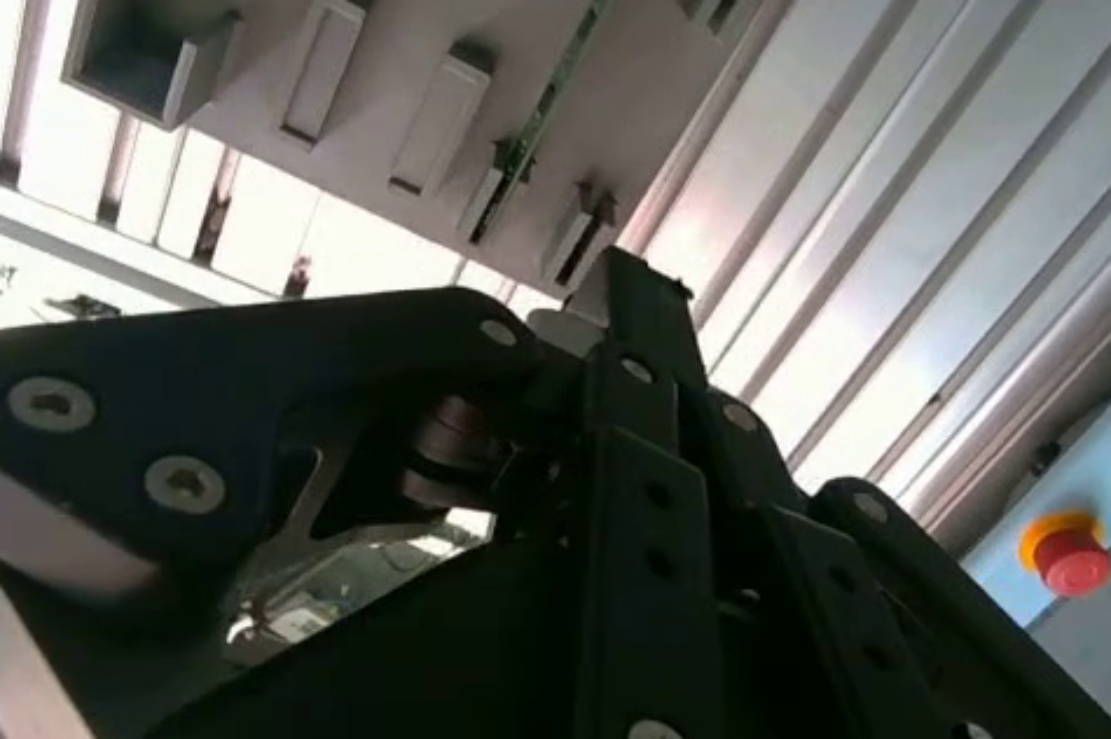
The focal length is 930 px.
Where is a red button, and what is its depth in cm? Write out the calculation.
Position in the image: (1074, 564)
Endpoints: (1034, 562), (1109, 562)
Apparent span = 1109 − 1034 = 75 px
Actual span ≈ 3.0 cm
Distance from the camera = focal length × actual span / apparent span = 930 × 3.0 / 75 = 37.2 cm
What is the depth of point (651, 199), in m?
0.369
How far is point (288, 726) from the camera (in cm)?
6.3
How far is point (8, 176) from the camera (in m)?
0.370
